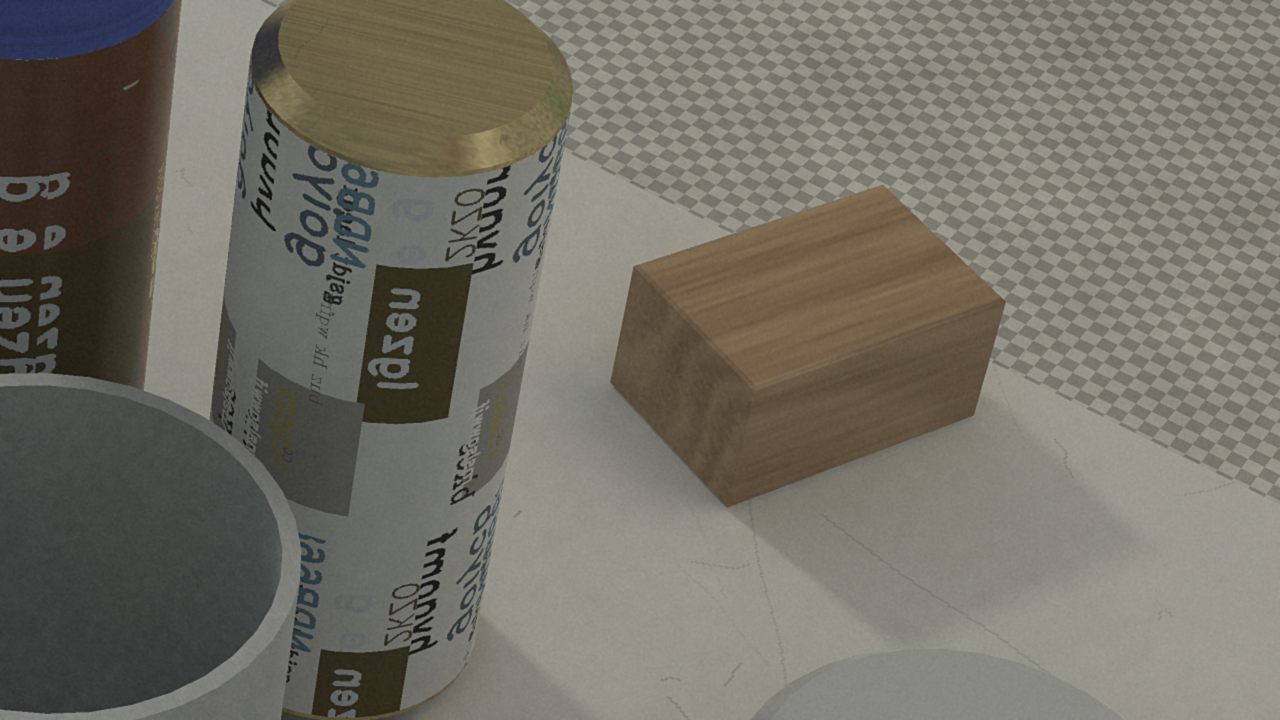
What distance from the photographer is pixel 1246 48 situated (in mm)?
2146

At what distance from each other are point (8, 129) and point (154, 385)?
11.6 centimetres

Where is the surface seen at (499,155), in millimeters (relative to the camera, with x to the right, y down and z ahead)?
(-22, -33, 621)

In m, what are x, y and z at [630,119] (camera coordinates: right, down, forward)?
(-0.005, -0.124, 2.009)

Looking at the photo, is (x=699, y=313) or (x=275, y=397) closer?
(x=275, y=397)

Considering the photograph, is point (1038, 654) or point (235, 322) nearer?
point (235, 322)

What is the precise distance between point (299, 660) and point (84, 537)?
51mm

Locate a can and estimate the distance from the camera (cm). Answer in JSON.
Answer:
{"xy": [388, 318], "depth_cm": 63.5}

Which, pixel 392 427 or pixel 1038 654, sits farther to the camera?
pixel 1038 654

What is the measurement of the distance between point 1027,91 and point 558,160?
146.6 centimetres

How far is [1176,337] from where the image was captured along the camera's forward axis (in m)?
1.942

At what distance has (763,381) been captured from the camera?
2.438 feet

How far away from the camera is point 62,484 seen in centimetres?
65.0

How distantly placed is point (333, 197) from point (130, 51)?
5.8 centimetres

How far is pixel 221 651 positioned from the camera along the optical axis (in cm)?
65.5

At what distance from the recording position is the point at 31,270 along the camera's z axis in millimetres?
678

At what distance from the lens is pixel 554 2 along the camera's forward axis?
6.814ft

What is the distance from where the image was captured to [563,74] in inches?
25.14
